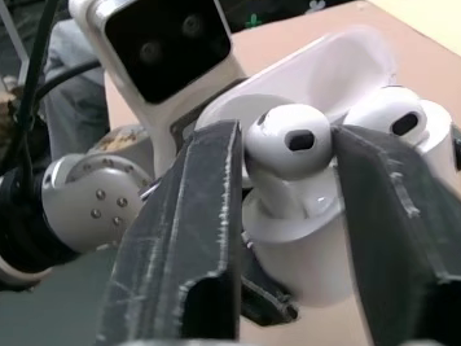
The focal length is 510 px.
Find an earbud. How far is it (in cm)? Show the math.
Pixel: (393, 109)
Opposite edges: (360, 102), (426, 122)
Apparent span = √((426 - 360)² + (122 - 102)²) = 69 px
Physical span ≈ 1.6 cm
Depth = focal length × physical span / apparent span = 510 × 1.6 / 69 = 11.8 cm
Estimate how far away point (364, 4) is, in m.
0.737
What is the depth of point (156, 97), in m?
0.185
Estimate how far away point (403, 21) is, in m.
0.663
